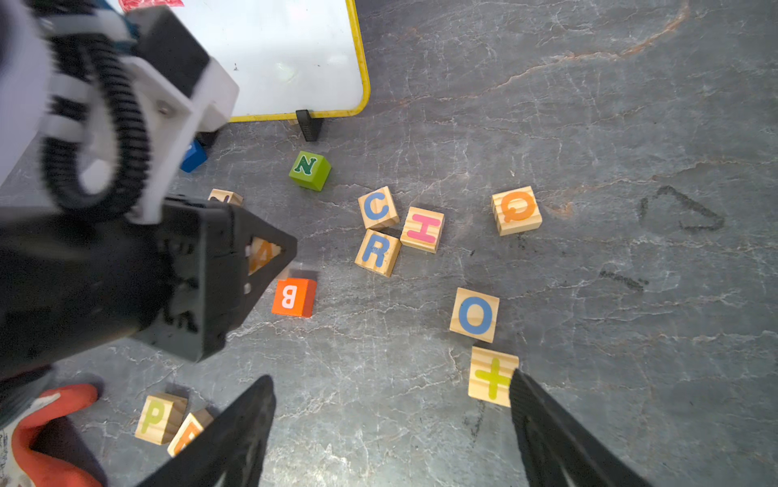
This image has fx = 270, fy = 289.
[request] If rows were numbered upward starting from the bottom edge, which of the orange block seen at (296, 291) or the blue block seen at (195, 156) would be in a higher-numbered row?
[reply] the blue block
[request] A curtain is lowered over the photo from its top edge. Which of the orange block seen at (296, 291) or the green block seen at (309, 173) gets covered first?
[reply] the green block
